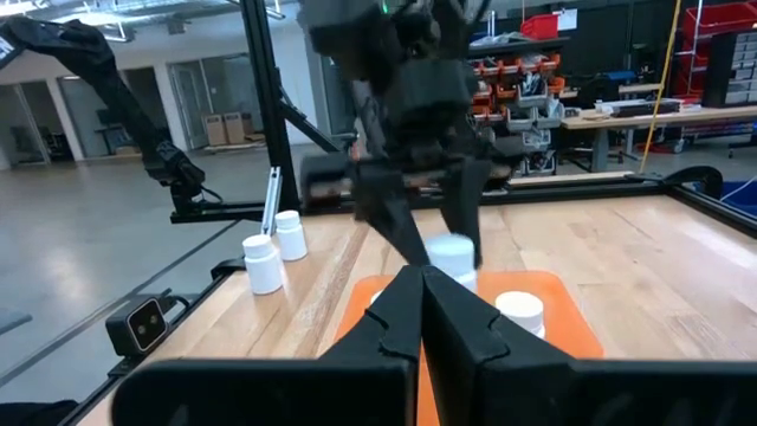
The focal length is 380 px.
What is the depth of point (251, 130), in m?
4.762
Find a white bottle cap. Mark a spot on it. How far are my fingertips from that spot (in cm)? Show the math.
Where the fingertips would meet: pixel (416, 279), depth: about 10.9 cm
White bottle cap: pixel (518, 305), depth: about 30.1 cm
Ahead = object depth - fingertip depth = 30.1 - 10.9 = 19.2 cm
Right of the fingertips: about 9.9 cm
Down from the fingertips: about 5.3 cm
Distance = sqrt(ahead^2 + right^2 + down^2) = sqrt(19.2^2 + 9.9^2 + 5.3^2) = 22.2 cm
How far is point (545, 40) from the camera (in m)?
2.173
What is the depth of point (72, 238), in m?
3.359
